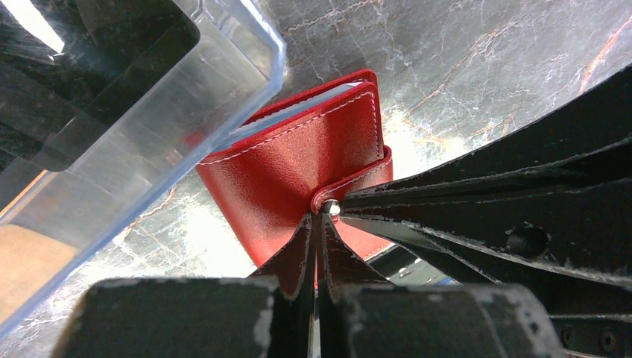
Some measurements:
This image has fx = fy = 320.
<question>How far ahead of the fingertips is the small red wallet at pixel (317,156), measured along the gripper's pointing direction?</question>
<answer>Something like 0.9 centimeters.</answer>
